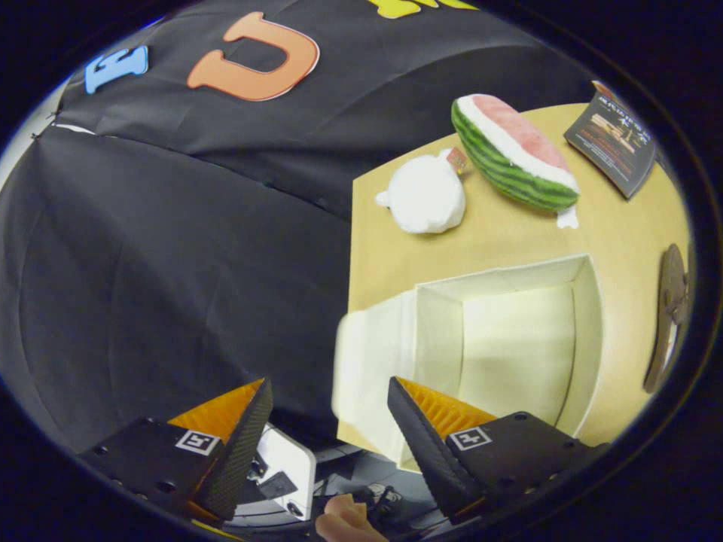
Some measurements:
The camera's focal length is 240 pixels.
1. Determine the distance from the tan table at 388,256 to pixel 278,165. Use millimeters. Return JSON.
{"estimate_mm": 520}
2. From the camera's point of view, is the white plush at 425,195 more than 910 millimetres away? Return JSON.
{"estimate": false}
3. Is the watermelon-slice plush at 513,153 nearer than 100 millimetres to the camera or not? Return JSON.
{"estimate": false}
